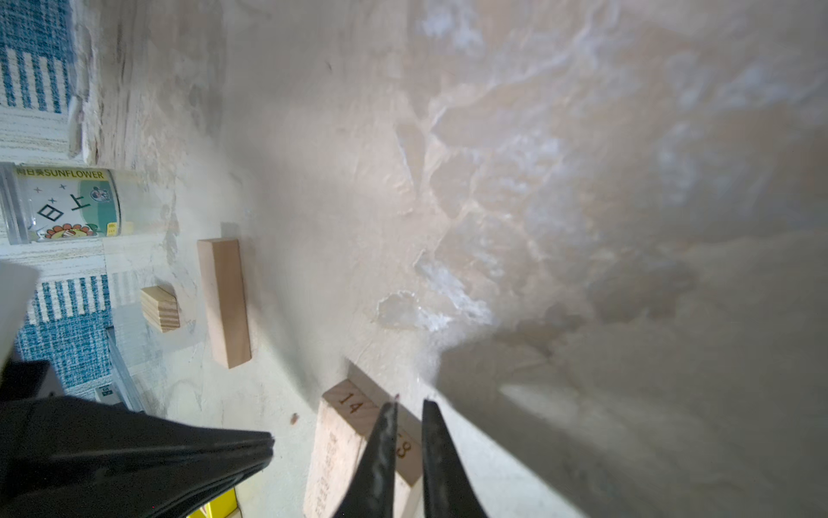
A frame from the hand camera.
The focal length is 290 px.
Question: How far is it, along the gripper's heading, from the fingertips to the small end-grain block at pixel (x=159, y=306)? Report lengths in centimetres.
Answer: 15.7

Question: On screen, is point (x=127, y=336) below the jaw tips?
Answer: no

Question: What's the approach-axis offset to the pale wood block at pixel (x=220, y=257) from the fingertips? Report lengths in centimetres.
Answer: 9.4

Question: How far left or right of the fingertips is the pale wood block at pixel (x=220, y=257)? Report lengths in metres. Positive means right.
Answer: -0.111

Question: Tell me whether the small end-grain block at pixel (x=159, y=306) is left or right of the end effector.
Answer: left

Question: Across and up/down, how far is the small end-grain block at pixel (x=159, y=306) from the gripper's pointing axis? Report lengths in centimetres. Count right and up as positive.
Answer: [-22.3, -7.0]

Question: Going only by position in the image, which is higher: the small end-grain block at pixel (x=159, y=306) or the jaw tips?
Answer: the small end-grain block at pixel (x=159, y=306)

